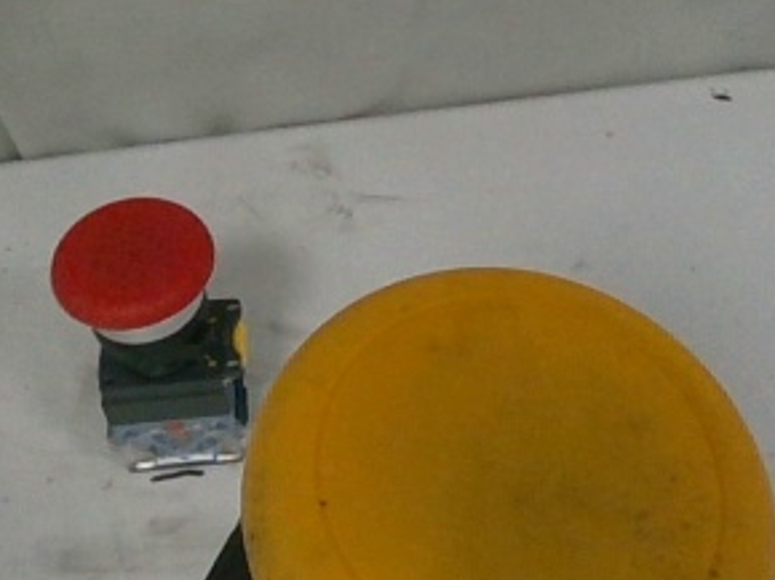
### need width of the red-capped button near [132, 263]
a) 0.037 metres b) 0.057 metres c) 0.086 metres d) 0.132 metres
a

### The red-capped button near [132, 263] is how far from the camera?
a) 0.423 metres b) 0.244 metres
b

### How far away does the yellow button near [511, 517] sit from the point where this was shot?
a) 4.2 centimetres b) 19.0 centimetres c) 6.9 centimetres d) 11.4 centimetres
c

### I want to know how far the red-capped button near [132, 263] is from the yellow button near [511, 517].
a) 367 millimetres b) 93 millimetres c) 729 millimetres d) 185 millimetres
d

